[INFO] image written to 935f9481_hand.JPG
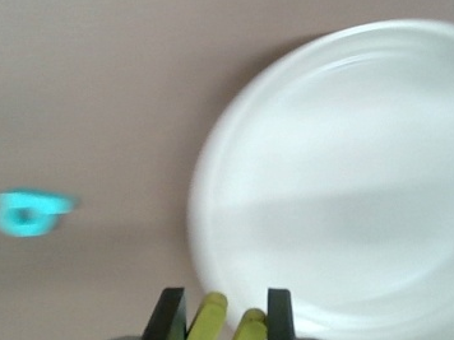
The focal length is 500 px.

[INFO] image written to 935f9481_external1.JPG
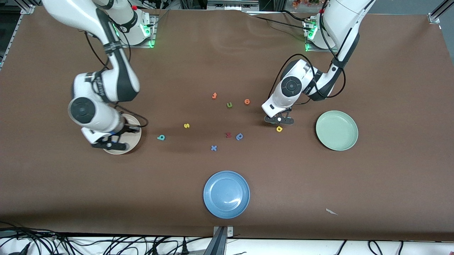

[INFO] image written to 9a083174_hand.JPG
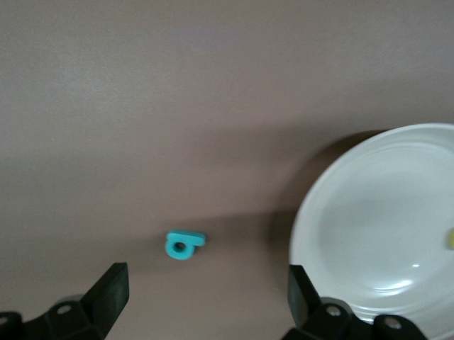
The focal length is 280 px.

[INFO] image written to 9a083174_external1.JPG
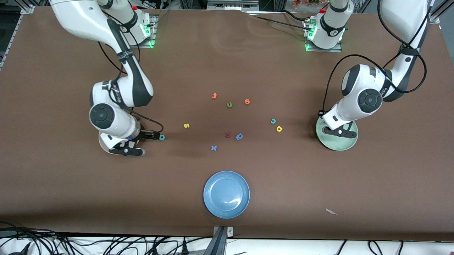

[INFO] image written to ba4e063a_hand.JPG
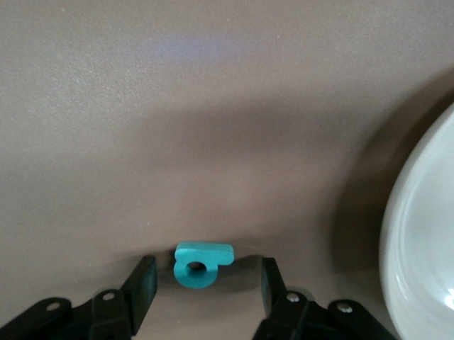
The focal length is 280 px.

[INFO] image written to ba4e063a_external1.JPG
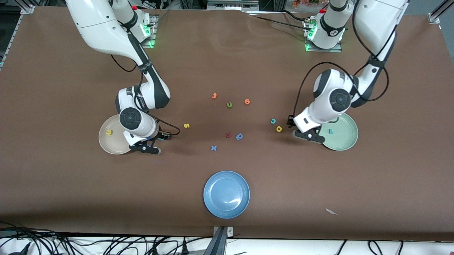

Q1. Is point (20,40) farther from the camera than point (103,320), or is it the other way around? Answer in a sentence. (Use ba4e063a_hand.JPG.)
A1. That would be point (20,40).

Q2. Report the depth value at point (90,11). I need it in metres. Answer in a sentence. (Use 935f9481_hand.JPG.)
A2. The camera is 0.243m from point (90,11).

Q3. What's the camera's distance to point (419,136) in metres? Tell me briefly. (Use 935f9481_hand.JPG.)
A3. About 0.263m from the camera.

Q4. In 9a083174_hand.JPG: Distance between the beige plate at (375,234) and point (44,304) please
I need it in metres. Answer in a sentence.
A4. It comes to 0.312m.

